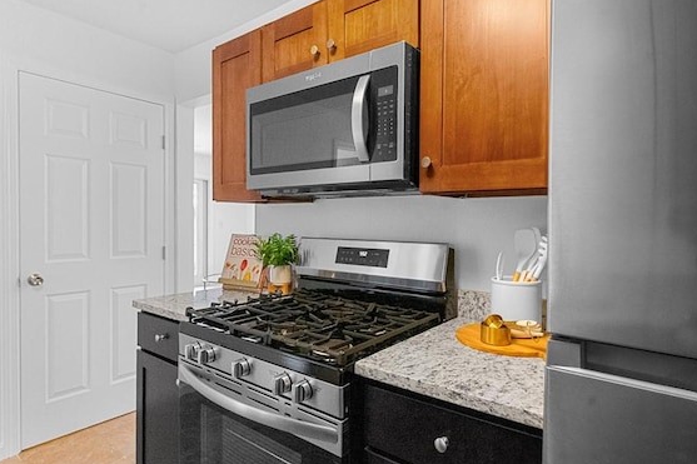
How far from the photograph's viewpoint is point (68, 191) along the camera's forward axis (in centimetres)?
256

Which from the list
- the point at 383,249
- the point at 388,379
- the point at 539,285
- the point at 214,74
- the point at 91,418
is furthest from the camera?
the point at 91,418

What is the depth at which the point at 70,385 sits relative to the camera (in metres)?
2.62

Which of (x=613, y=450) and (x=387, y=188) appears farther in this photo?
(x=387, y=188)

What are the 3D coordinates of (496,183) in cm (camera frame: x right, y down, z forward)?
(41, -14, 120)

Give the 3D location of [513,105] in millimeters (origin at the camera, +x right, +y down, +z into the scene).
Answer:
(448, -342, 1152)

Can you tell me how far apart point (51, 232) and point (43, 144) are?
489mm

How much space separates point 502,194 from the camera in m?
1.43

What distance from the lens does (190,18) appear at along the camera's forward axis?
2470mm

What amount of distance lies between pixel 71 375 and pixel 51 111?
1.53 meters

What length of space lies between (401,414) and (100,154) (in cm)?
251

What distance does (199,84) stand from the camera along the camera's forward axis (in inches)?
113

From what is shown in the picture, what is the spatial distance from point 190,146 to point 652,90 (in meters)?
3.01

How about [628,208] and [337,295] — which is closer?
[628,208]

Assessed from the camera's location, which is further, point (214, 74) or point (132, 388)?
point (132, 388)

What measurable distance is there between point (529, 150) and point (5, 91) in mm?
2607

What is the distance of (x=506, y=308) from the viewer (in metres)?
1.32

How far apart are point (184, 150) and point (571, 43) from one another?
290 centimetres

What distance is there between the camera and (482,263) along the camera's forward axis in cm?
158

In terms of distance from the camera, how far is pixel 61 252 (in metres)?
2.55

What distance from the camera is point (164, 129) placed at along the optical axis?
3001 mm

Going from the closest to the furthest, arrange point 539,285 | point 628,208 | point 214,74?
point 628,208
point 539,285
point 214,74

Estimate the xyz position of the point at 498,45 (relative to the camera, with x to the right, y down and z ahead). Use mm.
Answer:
(416, -516, 1177)
